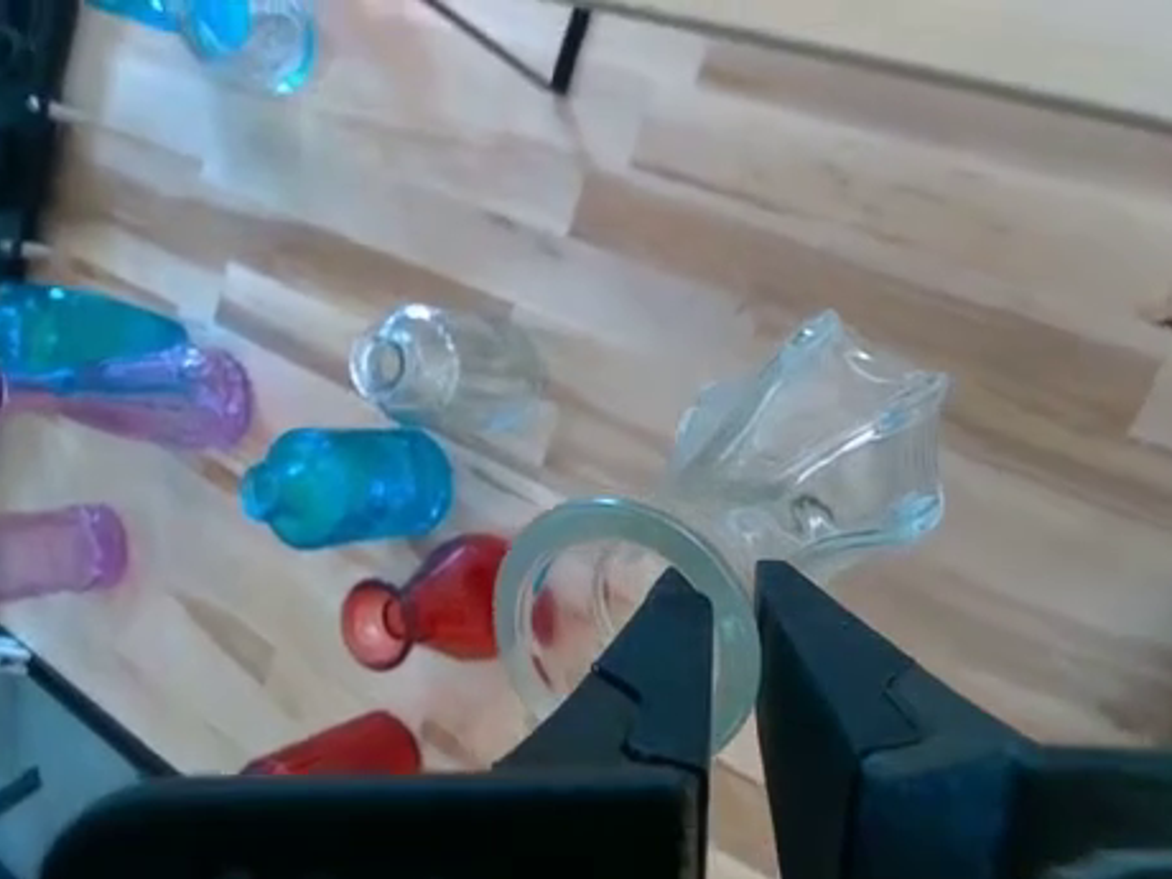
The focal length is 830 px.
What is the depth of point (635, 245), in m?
0.432
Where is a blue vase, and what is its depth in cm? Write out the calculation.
Location: (347, 485)
Opposite edges: (240, 487), (452, 487)
Size in pixels = 452 - 240 = 212 px
True size ~ 11.2 cm
Depth = focal length * true size / size in pixels = 830 * 11.2 / 212 = 43.8 cm
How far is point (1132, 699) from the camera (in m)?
0.344
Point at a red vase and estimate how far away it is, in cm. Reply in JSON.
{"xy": [370, 747], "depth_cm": 47.8}
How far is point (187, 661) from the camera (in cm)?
58.8
